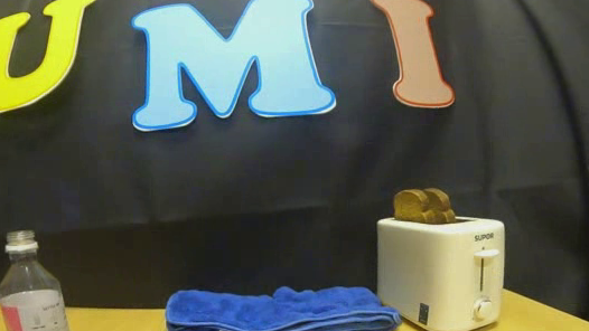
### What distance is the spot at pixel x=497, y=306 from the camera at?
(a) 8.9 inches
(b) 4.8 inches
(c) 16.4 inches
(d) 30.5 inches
c

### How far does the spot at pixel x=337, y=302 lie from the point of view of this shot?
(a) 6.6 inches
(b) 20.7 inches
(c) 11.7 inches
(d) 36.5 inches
b

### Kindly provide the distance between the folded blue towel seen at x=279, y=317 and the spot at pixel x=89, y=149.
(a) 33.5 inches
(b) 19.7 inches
b

